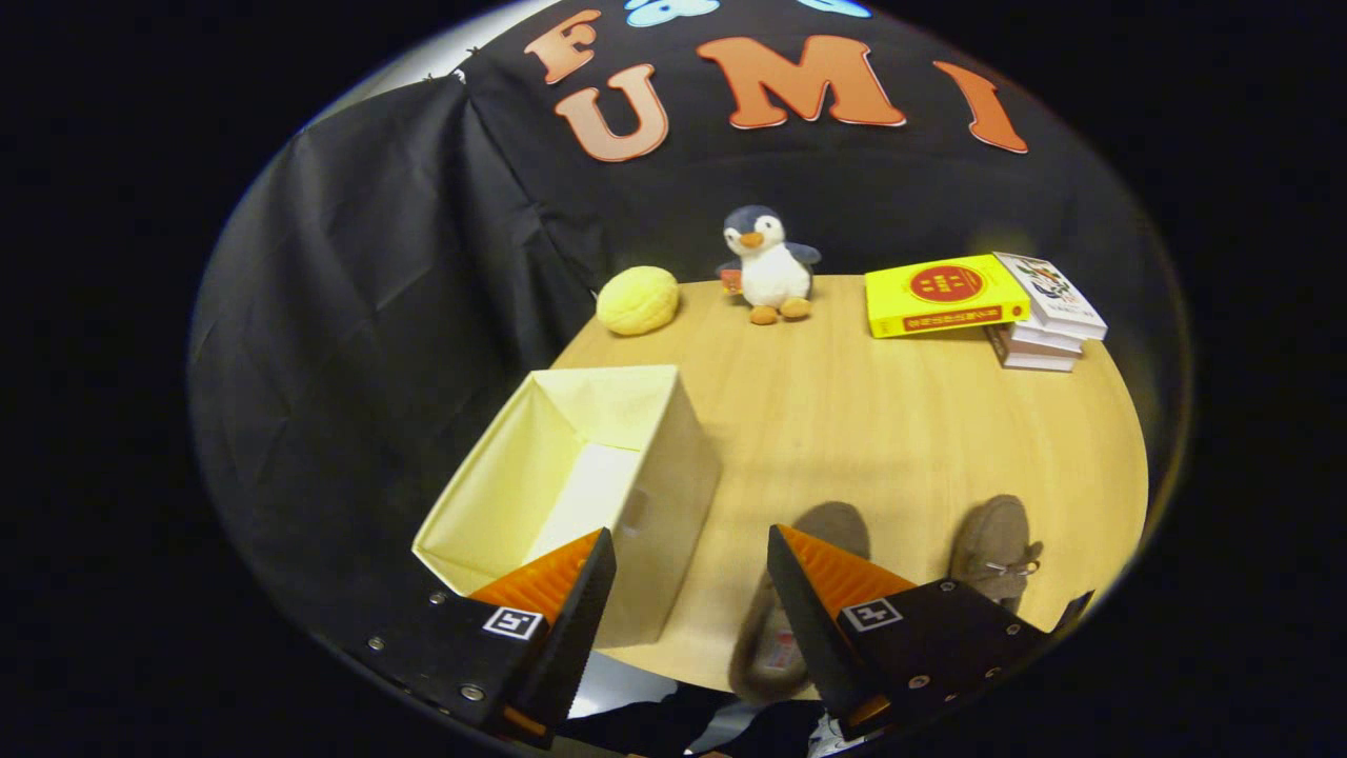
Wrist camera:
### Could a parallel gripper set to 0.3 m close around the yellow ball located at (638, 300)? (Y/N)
Y

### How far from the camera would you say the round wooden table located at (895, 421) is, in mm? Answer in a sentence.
The round wooden table located at (895, 421) sits 354 mm from the camera.

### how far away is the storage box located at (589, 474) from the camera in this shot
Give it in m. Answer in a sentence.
The depth of the storage box located at (589, 474) is 0.42 m.

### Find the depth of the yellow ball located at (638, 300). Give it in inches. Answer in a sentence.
From where the picture was taken, the yellow ball located at (638, 300) is about 23 in away.

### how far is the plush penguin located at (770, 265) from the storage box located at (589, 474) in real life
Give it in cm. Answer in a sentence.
Going straight from the storage box located at (589, 474) to the plush penguin located at (770, 265) covers 45 cm.

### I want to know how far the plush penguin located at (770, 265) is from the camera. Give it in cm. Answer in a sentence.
Measured from the camera, the plush penguin located at (770, 265) is 51 cm away.

